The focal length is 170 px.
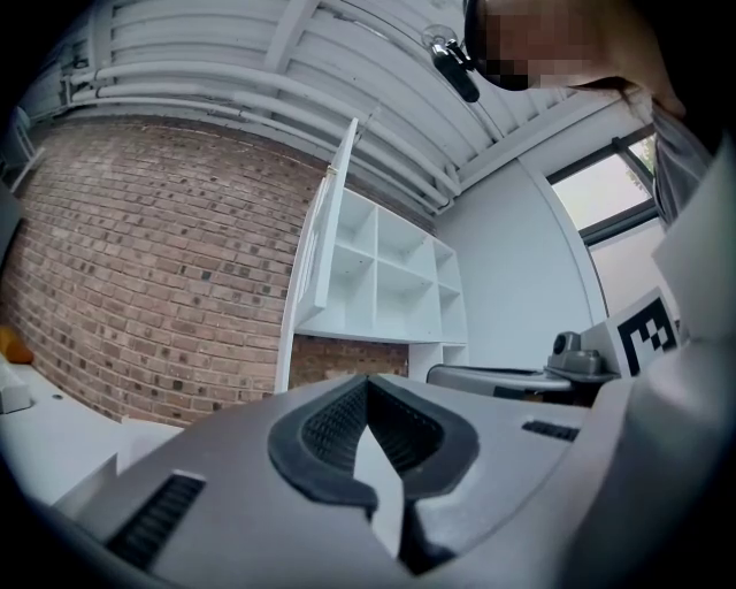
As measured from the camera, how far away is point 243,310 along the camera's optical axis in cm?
65.1

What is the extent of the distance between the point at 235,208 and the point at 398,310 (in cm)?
107.5

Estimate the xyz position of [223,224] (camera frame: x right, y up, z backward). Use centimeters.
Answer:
(-69.6, 33.1, -66.8)

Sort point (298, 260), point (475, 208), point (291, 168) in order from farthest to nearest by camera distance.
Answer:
point (475, 208) → point (291, 168) → point (298, 260)

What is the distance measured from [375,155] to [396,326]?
1.214m

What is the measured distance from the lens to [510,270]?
108.9 cm

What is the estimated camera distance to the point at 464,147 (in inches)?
49.65

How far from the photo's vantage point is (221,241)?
0.650m

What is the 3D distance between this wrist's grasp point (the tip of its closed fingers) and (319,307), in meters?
0.146

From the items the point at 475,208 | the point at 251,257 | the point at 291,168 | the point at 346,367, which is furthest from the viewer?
the point at 475,208

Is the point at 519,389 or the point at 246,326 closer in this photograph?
the point at 519,389

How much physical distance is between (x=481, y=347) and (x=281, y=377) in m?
1.335

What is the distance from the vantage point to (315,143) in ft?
3.236

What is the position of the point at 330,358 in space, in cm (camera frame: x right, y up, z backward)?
(-18.2, -32.4, -82.0)

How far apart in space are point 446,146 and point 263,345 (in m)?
2.110

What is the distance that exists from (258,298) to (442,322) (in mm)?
1080

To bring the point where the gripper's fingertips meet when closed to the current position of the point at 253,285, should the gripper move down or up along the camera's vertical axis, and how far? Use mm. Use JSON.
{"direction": "up", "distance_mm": 86}

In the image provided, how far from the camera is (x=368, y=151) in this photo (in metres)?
1.049

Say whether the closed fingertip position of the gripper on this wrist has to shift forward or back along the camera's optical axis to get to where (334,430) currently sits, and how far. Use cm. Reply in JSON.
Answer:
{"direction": "back", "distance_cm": 3.8}

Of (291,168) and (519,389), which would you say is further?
(291,168)

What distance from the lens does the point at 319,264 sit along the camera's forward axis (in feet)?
0.823

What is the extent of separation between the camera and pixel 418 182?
128.7 centimetres

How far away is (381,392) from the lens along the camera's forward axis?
3.59 inches

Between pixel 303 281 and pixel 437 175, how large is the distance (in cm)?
138.5

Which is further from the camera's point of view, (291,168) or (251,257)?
(291,168)

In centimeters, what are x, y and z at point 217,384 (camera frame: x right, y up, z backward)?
(-59.7, -36.7, -51.8)

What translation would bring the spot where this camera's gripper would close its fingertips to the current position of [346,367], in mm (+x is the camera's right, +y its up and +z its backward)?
(-115, -333, -744)
